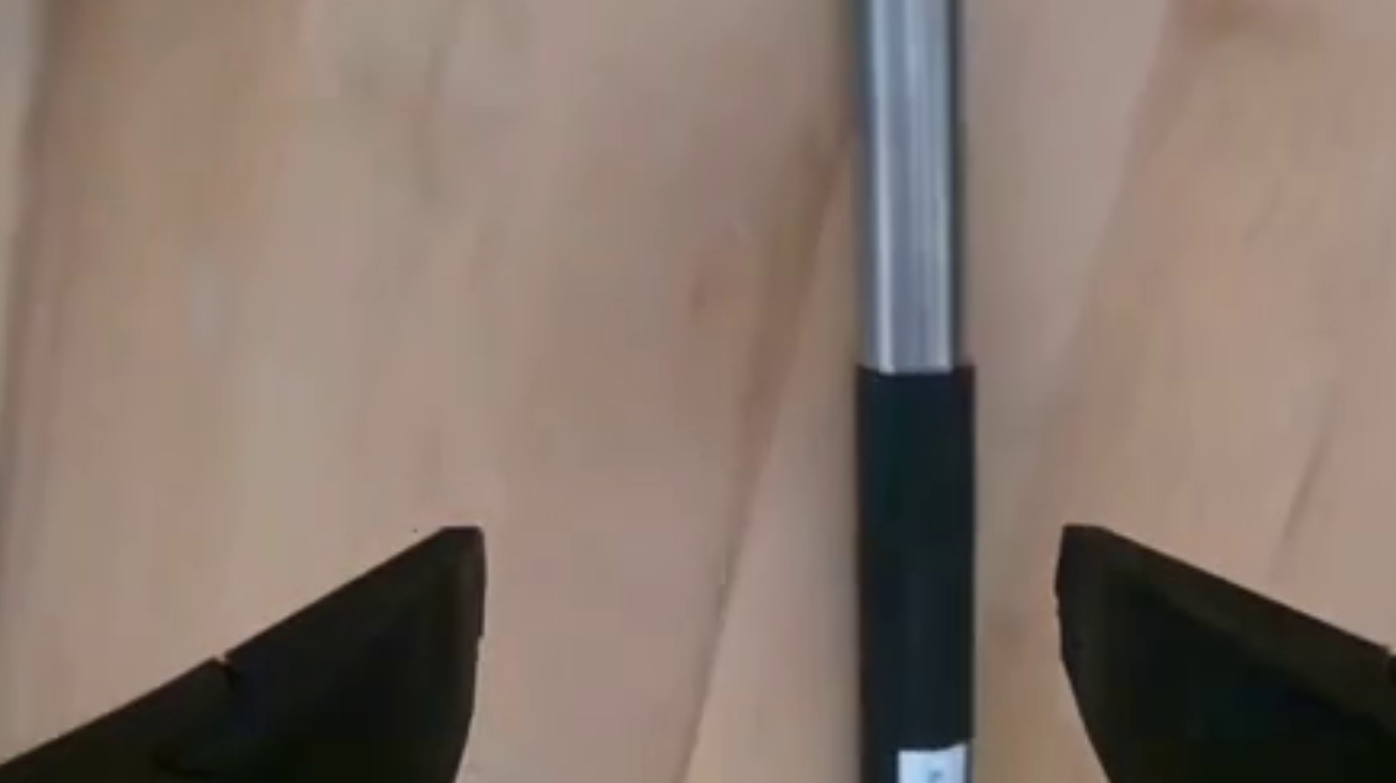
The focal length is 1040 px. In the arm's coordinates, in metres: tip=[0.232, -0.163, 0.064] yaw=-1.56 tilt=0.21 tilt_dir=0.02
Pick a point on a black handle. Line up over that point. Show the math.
Black handle: at (913, 409)
Going straight down, the gripper lands at: (741, 444)
Error right in the picture ≈ 0.028 m
Error up in the picture ≈ 0.008 m
Picture right, in the arm's axes = (cos(yaw), sin(yaw)) = (cos(-1.56), sin(-1.56)) = (0.011, -1.000)
Picture up, in the arm's axes = (-sin(yaw), cos(yaw)) = (1.000, 0.011)
Move = error right * picture right + error up * picture up = 0.028 * (0.011, -1.000) + 0.008 * (1.000, 0.011) = (0.008, -0.028) m
New position = tip + move = (0.232, -0.163) + (0.008, -0.028) = (0.240, -0.191) m
Length of the move = sqrt(0.008^2 + (-0.028)^2) = 0.029 m
Lined up already (within 0.02 m)? 0.029 >= 0.02, so no
